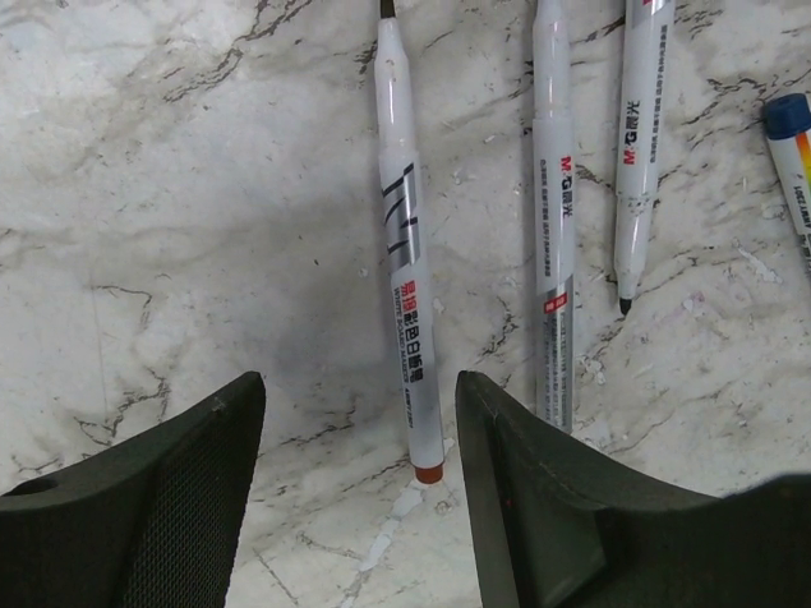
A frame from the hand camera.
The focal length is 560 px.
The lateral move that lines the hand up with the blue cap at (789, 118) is 11 centimetres to the right.
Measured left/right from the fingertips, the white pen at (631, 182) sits 7 centimetres to the right.
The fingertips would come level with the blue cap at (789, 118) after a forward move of 4 centimetres.
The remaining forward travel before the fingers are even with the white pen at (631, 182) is 3 centimetres.
